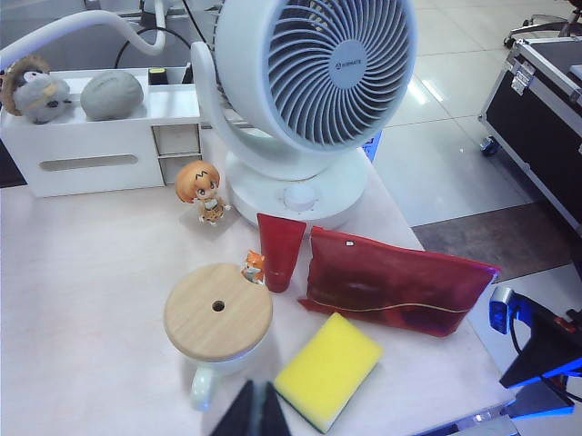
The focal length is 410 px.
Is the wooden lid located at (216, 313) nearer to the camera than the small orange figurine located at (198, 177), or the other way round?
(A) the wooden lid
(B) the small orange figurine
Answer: (A)
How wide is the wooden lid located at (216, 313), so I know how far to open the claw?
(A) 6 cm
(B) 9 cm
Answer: (B)
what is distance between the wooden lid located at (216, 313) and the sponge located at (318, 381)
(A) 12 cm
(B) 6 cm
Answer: (A)
